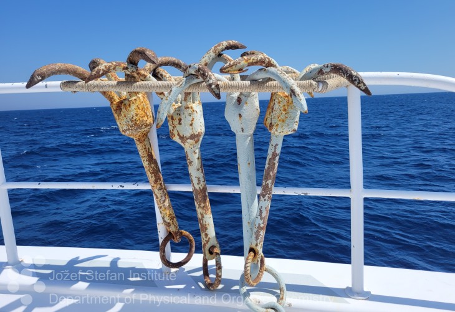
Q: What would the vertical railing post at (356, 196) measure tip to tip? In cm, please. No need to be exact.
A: Looks like 80cm.
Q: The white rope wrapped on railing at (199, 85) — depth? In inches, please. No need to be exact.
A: That's 62in.
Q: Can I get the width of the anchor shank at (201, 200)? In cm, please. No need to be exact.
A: The anchor shank at (201, 200): about 5cm.
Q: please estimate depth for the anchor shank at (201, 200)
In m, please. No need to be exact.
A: It's roughly 1.83m from the lens.
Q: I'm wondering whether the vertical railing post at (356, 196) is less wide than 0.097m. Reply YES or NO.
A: YES
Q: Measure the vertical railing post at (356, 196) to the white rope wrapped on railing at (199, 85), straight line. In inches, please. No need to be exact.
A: ~29in
